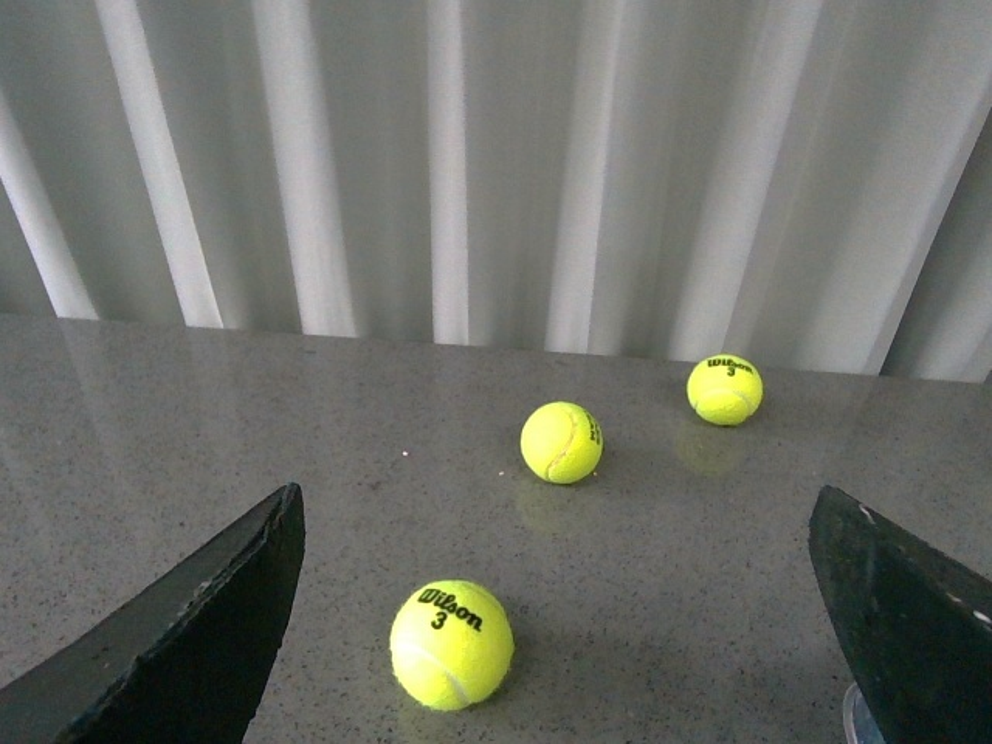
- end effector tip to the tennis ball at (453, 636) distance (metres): 0.250
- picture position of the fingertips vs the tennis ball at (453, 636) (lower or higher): higher
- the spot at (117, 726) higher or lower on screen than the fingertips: lower
